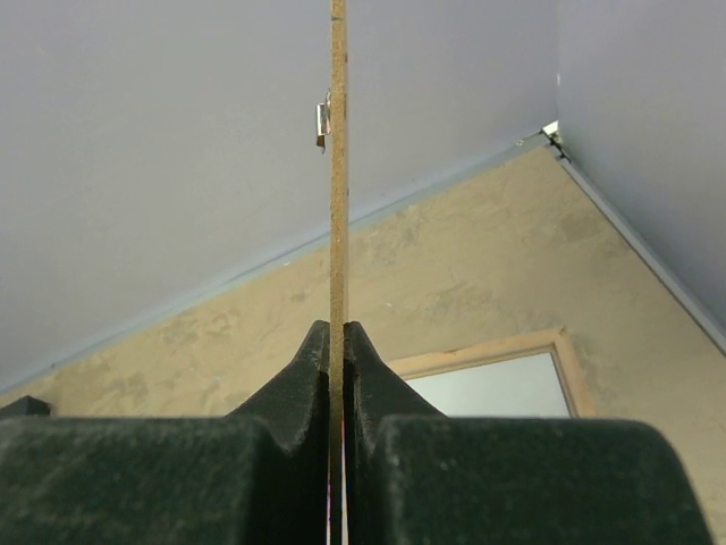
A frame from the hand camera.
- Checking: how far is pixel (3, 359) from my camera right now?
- 30.0 inches.
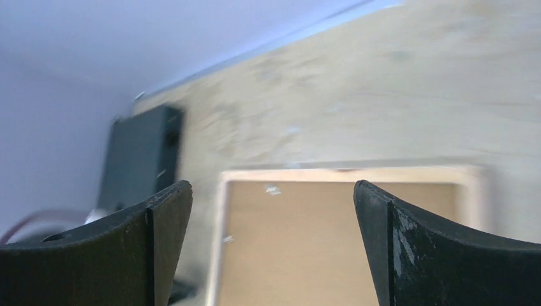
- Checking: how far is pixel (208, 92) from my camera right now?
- 21.3 inches.
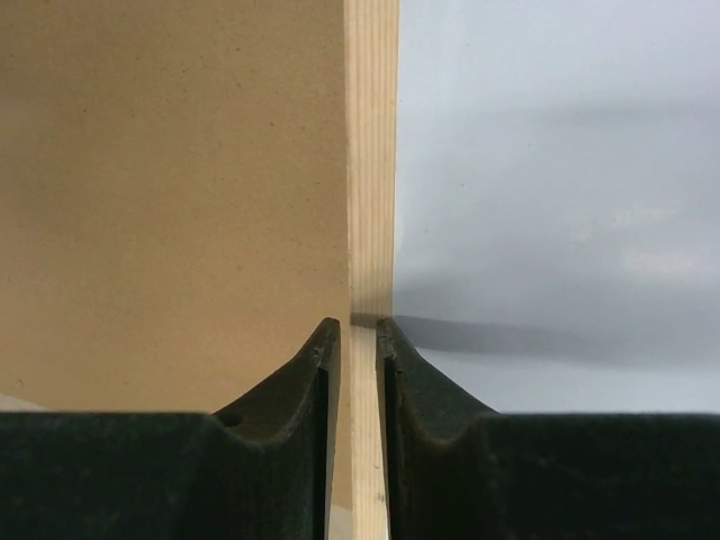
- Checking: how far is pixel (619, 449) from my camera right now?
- 1.3 inches.
